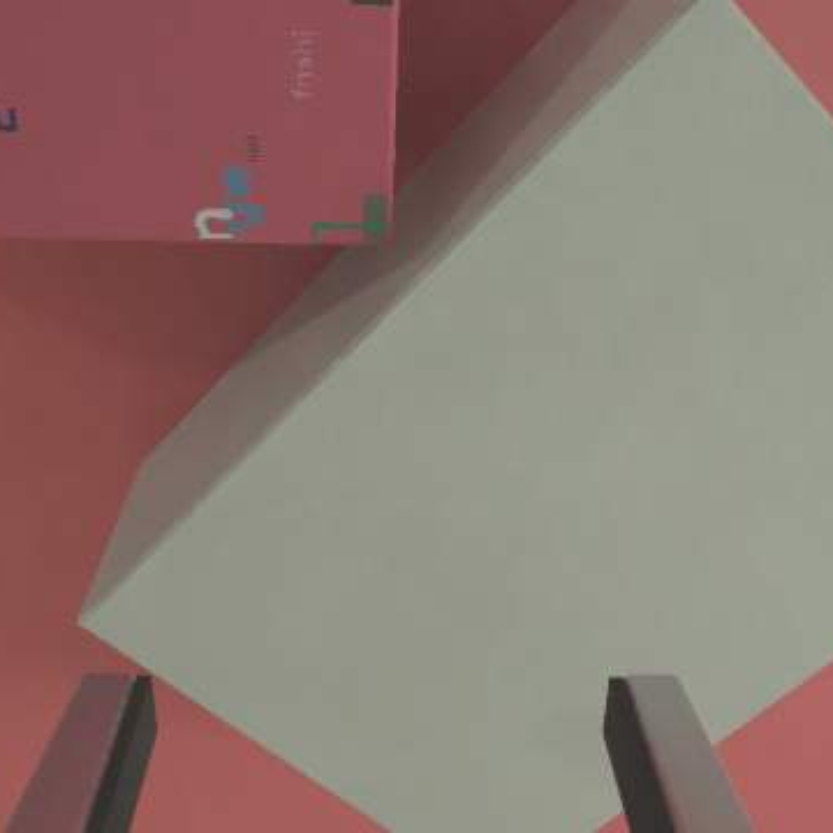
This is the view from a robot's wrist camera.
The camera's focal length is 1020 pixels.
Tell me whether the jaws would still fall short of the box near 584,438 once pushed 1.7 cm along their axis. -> Yes.
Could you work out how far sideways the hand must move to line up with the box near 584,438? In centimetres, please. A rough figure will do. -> 3 cm to the right.
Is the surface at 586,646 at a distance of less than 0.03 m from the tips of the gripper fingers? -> No.
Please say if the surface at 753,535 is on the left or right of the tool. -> Right.
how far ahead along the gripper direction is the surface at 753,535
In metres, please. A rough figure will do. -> 0.04 m.
